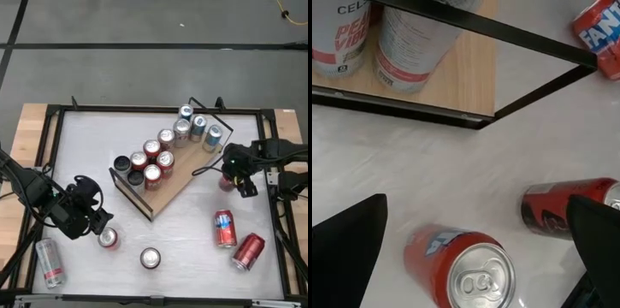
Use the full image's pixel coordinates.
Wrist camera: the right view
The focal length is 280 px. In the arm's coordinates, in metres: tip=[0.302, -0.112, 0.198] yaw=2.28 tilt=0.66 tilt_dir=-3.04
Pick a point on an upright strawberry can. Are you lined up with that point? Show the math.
Upright strawberry can: pixel (459, 274)
Going straight down, the gripper lands at: (382, 206)
Gap right in the picture ≈ 0.030 m
Gap up in the picture ≈ -0.045 m
Picture right, in the arm's axes = (cos(yaw), sin(yaw)) = (cos(2.28), sin(2.28)) = (-0.651, 0.759)
Picture up, in the arm's axes = (-sin(yaw), cos(yaw)) = (-0.759, -0.651)
Move = gap right · picture right + gap up · picture up = 0.030 · (-0.651, 0.759) + (-0.045) · (-0.759, -0.651) = (0.015, 0.052) m
Goal = tip + move = (0.302, -0.112) + (0.015, 0.052) = (0.317, -0.060) m
Length of the move = √(0.015² + 0.052²) = 0.054 m
Lined up (within 0.02 m)? 0.054 ≥ 0.02, so no
